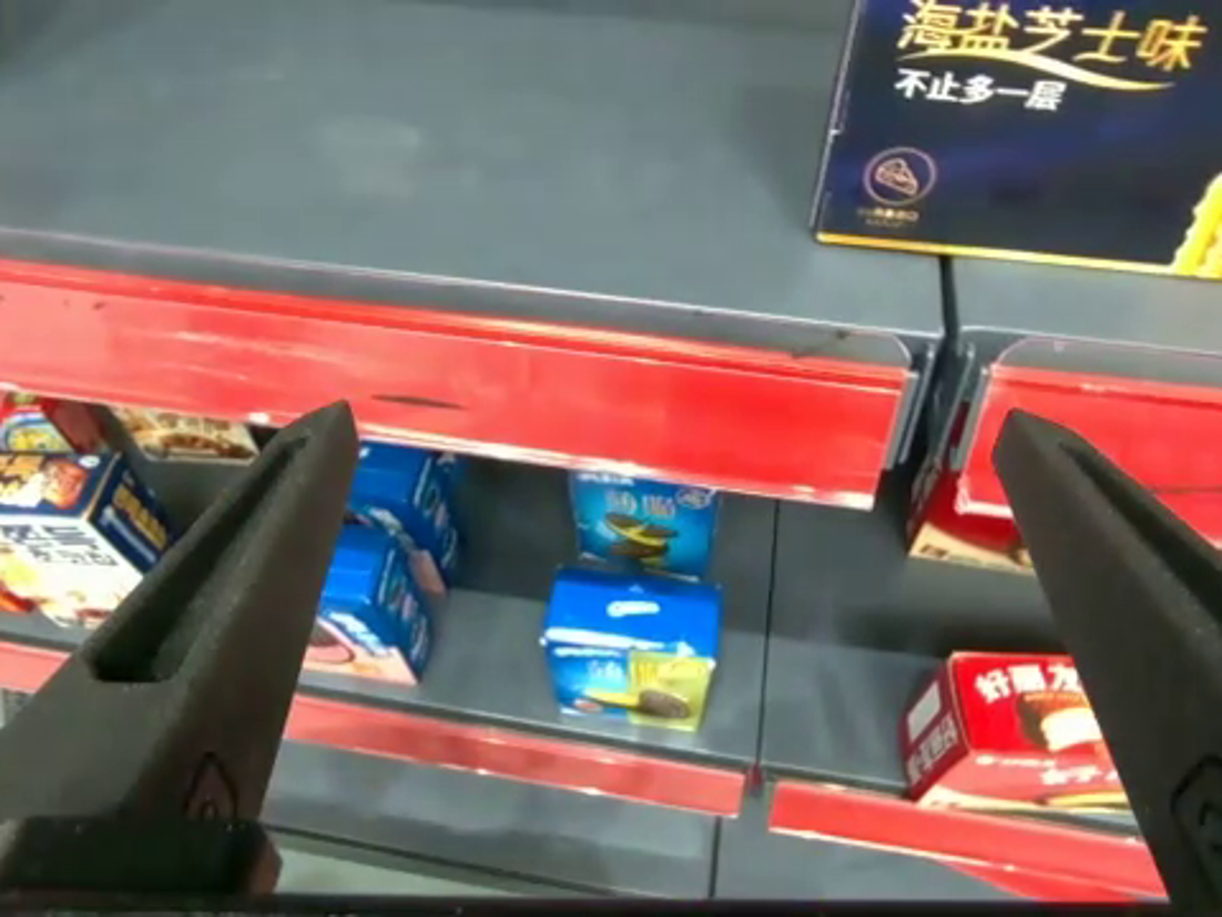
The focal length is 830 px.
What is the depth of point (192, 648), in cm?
8.0
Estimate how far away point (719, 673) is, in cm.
58.1
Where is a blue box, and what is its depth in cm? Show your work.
Location: (635, 625)
Opposite edges: (543, 633), (714, 660)
Apparent span = √((714 - 543)² + (660 - 633)²) = 173 px
Physical span ≈ 9.8 cm
Distance = focal length × physical span / apparent span = 830 × 9.8 / 173 = 47.0 cm
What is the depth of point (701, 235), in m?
0.227
